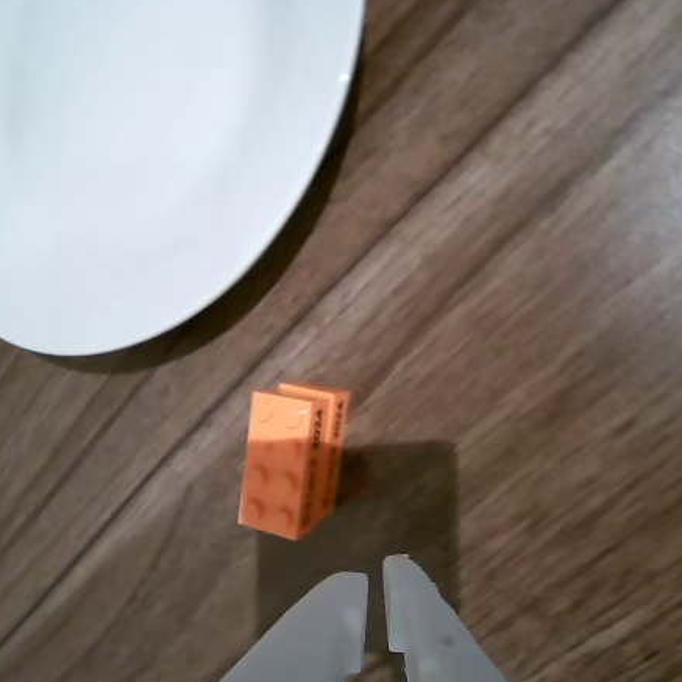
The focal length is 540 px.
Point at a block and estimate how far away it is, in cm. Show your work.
Pixel: (289, 462)
Edges: (284, 537), (301, 386)
Apparent span = √((301 - 284)² + (537 - 386)²) = 152 px
Real span ≈ 4.0 cm
Distance from the camera = focal length · real span / apparent span = 540 · 4.0 / 152 = 14.2 cm
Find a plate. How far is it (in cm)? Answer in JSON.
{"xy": [125, 141], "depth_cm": 18.8}
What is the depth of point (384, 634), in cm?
14.8
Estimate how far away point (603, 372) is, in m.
0.126
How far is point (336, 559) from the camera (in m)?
0.155
